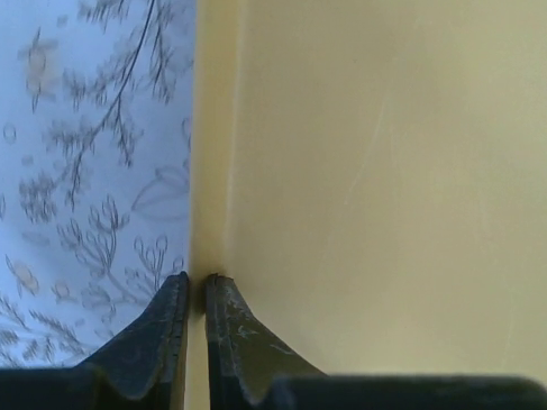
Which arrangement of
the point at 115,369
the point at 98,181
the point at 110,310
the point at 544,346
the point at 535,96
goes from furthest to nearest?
the point at 110,310 → the point at 98,181 → the point at 544,346 → the point at 535,96 → the point at 115,369

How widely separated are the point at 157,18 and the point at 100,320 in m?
0.116

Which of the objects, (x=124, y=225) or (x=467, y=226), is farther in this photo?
(x=124, y=225)

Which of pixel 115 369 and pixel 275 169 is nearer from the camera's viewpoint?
pixel 115 369

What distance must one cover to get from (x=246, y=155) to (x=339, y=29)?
0.040m

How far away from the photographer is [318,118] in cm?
12.7

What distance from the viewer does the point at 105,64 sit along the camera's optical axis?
0.459 ft

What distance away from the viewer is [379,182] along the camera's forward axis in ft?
0.424

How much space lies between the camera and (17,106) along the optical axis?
157 millimetres

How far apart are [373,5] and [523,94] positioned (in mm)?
38

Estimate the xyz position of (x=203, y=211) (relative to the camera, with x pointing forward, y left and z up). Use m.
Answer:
(0.145, 0.021, -0.002)

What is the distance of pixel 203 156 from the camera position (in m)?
0.139

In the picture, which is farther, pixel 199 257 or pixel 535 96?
pixel 199 257

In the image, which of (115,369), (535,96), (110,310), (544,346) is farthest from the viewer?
(110,310)

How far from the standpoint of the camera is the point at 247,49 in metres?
0.126

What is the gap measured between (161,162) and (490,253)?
94mm

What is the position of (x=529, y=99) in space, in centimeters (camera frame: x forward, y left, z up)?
(11.2, -5.4, 2.2)

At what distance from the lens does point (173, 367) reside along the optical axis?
76 millimetres

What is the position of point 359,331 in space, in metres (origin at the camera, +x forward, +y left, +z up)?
(0.148, -0.026, -0.038)

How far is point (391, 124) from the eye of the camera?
0.123 meters

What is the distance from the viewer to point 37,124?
157 millimetres

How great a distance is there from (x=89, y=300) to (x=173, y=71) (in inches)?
3.87

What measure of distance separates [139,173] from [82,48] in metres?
0.041
